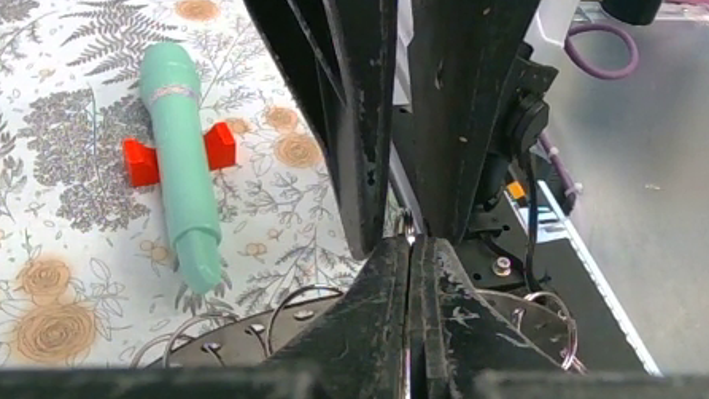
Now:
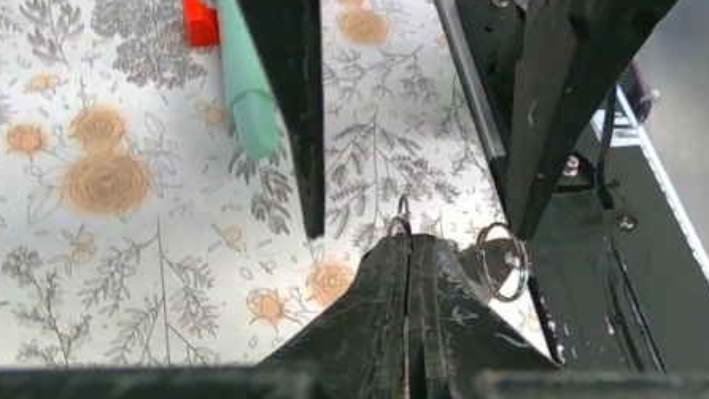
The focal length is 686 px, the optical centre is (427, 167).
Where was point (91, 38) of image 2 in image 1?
[34, 189]
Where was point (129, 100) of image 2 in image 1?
[74, 247]
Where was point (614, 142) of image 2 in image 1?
[541, 237]
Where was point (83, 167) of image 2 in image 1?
[31, 319]
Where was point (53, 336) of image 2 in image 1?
out of view
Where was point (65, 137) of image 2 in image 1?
[12, 290]
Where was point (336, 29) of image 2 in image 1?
[272, 155]
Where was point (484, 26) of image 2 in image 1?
[410, 139]
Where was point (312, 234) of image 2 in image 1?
hidden
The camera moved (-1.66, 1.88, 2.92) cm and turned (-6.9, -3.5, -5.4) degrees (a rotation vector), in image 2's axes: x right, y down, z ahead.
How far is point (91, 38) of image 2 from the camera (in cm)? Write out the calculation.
In image 1: (34, 189)
Lens distortion: small
With the camera's turn undone = (34, 189) rotated by (6.9, 3.5, 5.4) degrees = (89, 73)
Shift in y = 73 − 38 = 35 px
Pixels from centre = 73 − 167 = -94 px
Depth = (focal length × move down − pixels from centre × move ahead) / shift = (686 × 1.88 − (-94) × 2.92) / 35 = (1289.68 − (-274.48)) / 35 = 1564.16 / 35 = 44.7 cm
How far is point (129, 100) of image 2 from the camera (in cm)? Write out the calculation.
In image 1: (74, 247)
Lens distortion: small
With the camera's turn undone = (74, 247) rotated by (6.9, 3.5, 5.4) degrees = (125, 133)
Shift in y = 133 − 100 = 33 px
Pixels from centre = 133 − 167 = -34 px
Depth = (focal length × move down − pixels from centre × move ahead) / shift = (686 × 1.88 − (-34) × 2.92) / 33 = (1289.68 − (-99.28)) / 33 = 1388.96 / 33 = 42.1 cm
